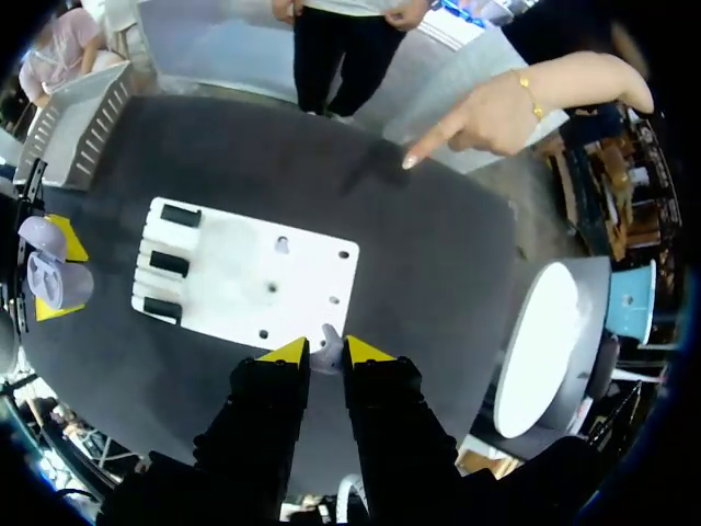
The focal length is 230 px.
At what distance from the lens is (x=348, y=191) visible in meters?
0.312

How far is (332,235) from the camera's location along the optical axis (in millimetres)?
303

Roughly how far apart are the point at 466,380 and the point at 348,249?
33.9 cm

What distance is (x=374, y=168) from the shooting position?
324mm

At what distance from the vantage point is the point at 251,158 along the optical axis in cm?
28.2

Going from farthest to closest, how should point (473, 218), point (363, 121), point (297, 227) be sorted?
point (363, 121) → point (473, 218) → point (297, 227)

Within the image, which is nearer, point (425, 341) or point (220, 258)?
point (220, 258)

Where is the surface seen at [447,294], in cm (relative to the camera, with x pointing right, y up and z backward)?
(17.7, -6.1, -34.1)

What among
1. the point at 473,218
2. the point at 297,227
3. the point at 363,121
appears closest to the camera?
the point at 297,227

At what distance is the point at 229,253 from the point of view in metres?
0.265

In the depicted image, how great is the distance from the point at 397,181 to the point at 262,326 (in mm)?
279

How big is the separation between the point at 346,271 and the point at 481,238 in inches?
10.42

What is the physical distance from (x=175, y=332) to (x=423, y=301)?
35.8cm

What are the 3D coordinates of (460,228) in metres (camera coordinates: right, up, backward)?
(0.210, 0.048, -0.354)

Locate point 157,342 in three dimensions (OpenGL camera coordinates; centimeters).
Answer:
(-25.1, -12.0, -23.5)

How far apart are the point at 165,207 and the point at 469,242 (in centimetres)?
46.1

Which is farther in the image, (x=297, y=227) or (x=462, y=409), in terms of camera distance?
(x=462, y=409)

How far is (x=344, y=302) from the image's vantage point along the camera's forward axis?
0.967 feet

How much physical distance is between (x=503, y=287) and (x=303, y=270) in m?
0.385

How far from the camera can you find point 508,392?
0.394m

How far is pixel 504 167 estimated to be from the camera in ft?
4.397

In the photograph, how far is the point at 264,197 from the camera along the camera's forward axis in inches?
11.20
